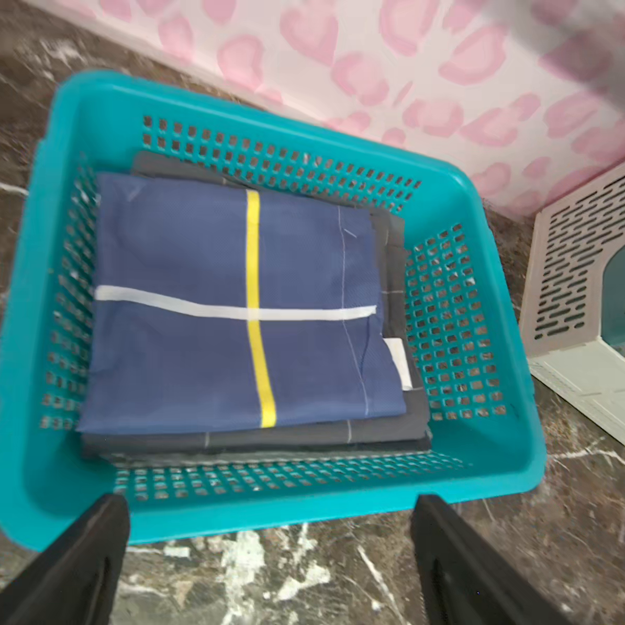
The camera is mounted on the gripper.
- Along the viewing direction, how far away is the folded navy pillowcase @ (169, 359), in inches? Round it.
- Close to 8 in.
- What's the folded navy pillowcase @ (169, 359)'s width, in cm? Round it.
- Close to 20 cm.
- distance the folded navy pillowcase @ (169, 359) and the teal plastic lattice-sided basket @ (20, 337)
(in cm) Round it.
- Approximately 7 cm.
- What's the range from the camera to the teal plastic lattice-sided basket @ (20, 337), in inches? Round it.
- Roughly 7 in from the viewpoint.
